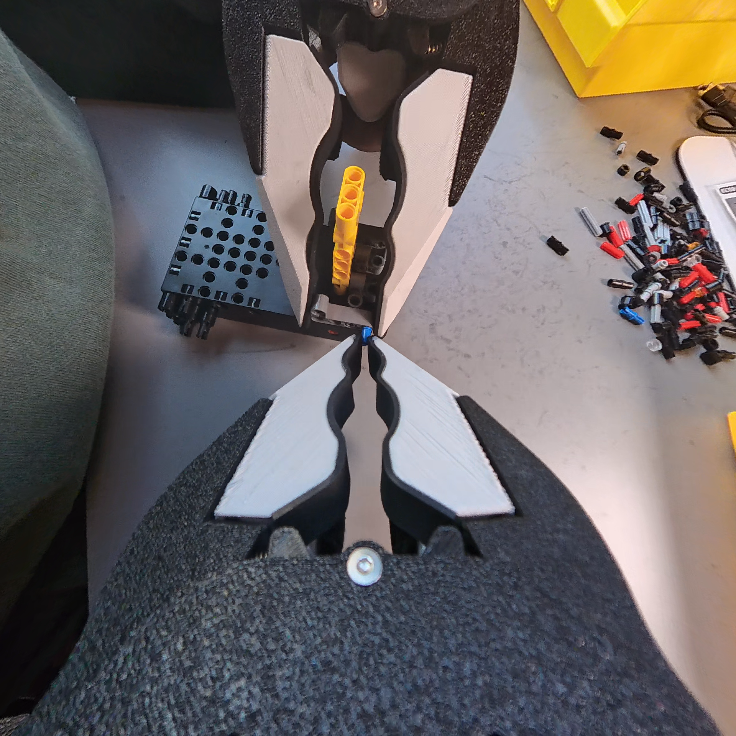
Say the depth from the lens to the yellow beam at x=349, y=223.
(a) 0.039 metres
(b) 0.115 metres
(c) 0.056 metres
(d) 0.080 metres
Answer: b
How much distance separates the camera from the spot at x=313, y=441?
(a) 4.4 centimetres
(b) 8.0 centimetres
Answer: b
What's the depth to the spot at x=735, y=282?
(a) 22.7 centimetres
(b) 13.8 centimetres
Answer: a
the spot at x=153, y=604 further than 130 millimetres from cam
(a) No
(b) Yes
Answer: a
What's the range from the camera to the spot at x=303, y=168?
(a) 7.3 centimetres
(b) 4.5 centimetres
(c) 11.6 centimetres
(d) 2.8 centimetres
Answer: c
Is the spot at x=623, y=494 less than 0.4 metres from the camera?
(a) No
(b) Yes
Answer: b
